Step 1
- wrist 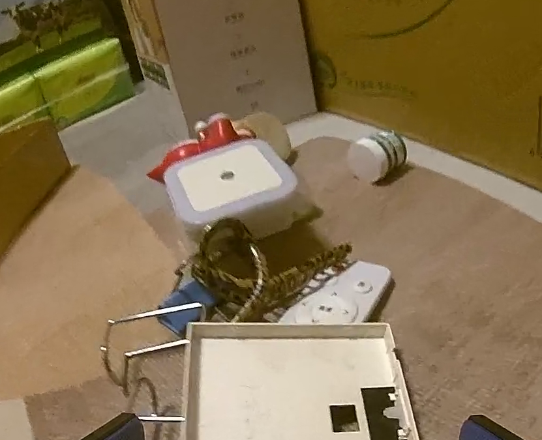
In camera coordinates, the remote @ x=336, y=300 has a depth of 0.232 m.
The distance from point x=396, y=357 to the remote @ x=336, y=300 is 0.048 m.
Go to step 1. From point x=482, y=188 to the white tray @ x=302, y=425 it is 0.213 m.
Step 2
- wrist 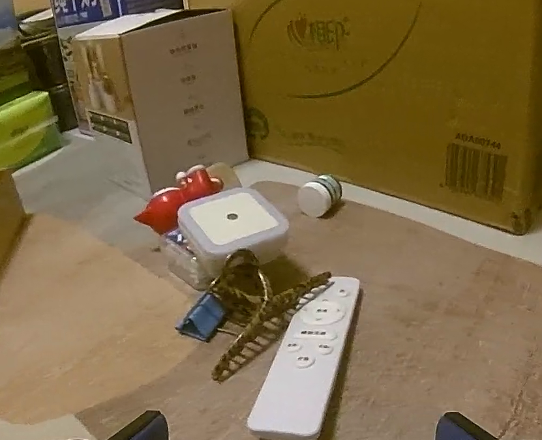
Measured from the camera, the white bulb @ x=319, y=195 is 0.425 m away.
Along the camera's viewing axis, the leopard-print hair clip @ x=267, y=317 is 0.320 m out.
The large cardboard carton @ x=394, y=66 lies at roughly 0.392 m from the camera.
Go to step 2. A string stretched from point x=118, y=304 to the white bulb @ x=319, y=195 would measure 0.193 m.
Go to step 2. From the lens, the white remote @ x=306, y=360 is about 0.269 m away.
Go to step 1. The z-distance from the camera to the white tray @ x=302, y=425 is 0.171 m.
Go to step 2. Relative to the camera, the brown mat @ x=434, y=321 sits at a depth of 0.305 m.
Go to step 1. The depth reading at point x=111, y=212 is 0.390 m.
